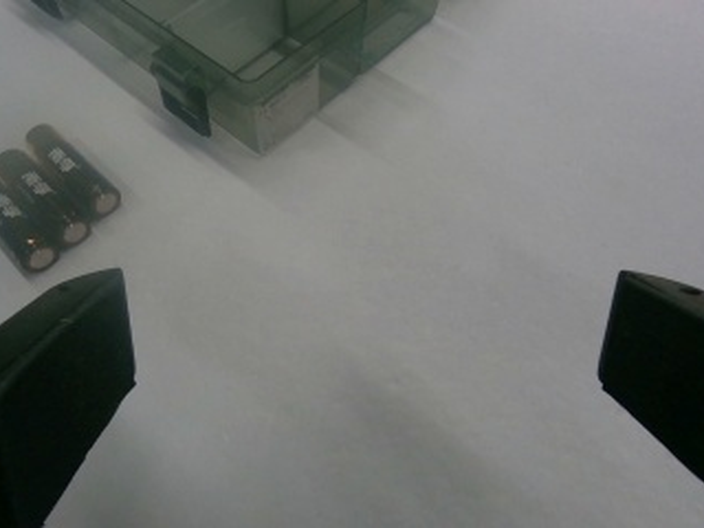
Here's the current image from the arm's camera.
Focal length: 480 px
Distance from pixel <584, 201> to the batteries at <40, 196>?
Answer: Straight line: 21.4cm.
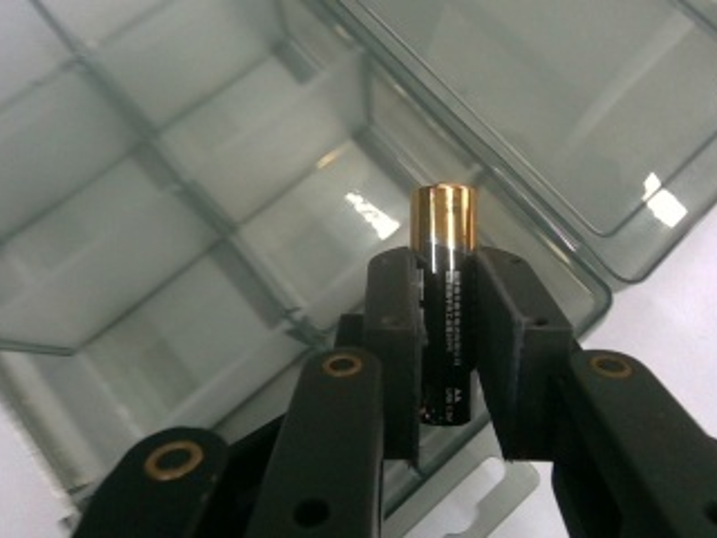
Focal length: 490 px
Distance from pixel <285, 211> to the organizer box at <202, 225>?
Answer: Straight line: 2.9cm.
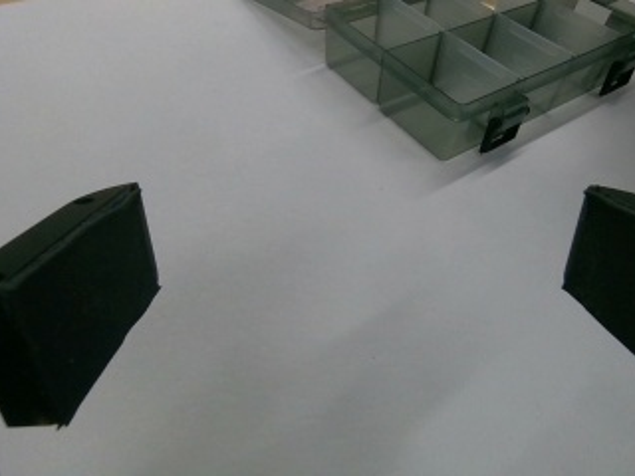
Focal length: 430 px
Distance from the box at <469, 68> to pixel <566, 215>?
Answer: Straight line: 10.3cm.
